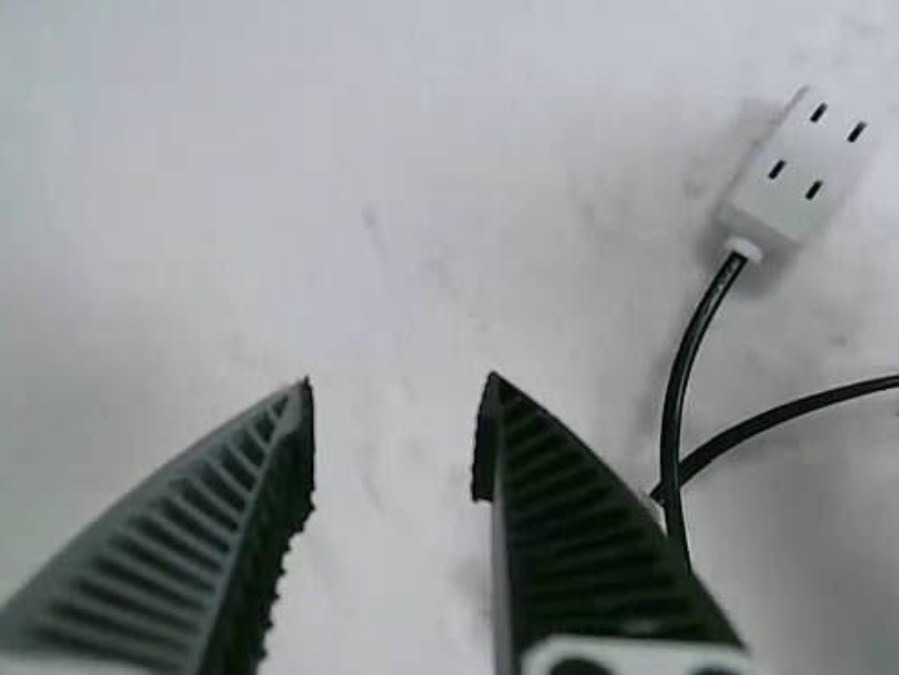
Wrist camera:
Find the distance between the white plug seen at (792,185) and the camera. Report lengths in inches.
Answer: ~9.7 in
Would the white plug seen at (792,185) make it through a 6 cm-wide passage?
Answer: yes
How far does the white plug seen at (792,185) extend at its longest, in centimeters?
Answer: ~5.1 cm
